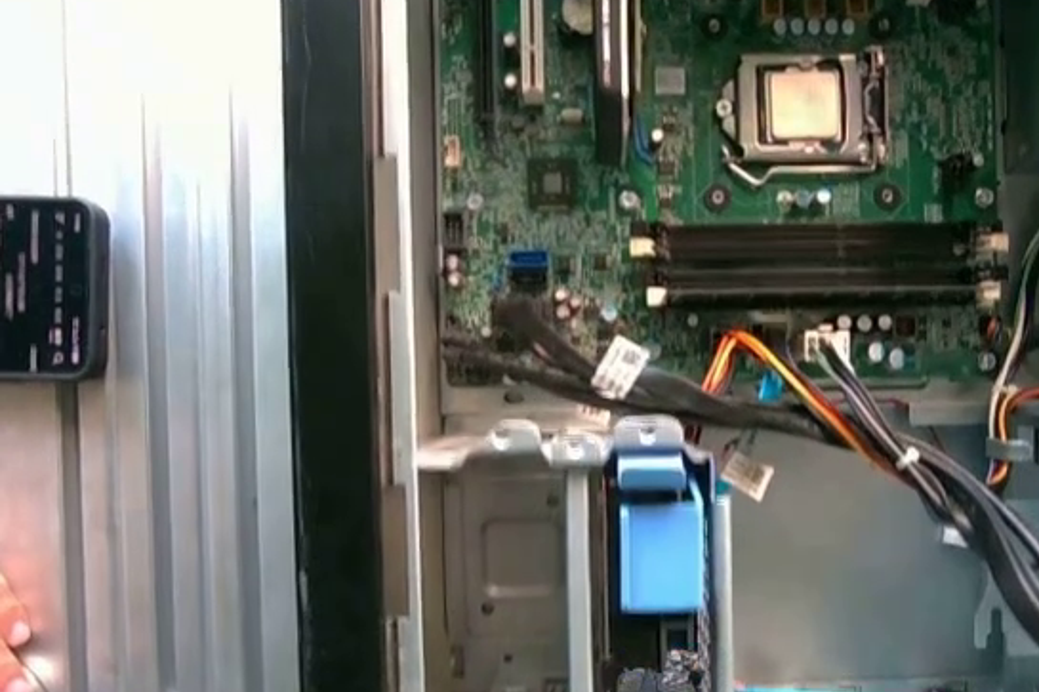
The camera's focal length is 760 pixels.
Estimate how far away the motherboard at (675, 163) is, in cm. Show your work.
Physical size ≈ 24.5 cm
Edge pixels: (441, 163), (998, 163)
Size in the image = 998 - 441 = 557 px
Distance from the camera = focal length × physical size / size in the image = 760 × 24.5 / 557 = 33.4 cm
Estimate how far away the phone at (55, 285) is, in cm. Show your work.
Physical size ≈ 7.9 cm
Edge pixels: (55, 199), (55, 380)
Size in the image = 380 - 199 = 181 px
Distance from the camera = focal length × physical size / size in the image = 760 × 7.9 / 181 = 33.2 cm
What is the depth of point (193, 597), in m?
0.34
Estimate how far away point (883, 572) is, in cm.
35.3
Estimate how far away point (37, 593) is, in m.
0.34
